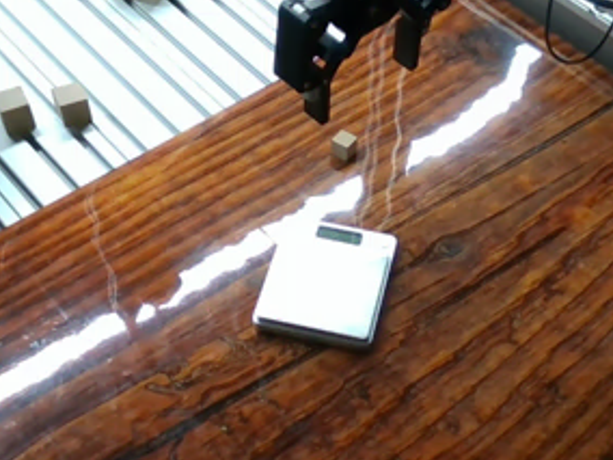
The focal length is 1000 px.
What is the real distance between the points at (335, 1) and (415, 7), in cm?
7.6
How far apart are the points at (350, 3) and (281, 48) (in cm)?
5.4
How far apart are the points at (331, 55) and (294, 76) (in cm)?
3.0
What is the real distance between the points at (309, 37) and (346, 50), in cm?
3.7
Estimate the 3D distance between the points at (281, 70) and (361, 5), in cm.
6.8
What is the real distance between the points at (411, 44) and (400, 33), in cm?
1.2
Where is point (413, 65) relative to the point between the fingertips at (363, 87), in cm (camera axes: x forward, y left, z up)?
1.1, -3.8, 1.8
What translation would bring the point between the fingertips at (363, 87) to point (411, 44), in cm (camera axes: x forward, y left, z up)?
-0.1, -3.5, 3.2
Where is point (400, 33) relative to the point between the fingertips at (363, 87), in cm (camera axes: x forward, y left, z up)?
0.2, -2.7, 4.1
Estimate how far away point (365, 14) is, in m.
0.66
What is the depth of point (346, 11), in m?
0.66
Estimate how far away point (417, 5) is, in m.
0.70
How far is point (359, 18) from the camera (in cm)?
65.9
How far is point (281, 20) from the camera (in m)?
0.65
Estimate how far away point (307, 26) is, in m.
0.64
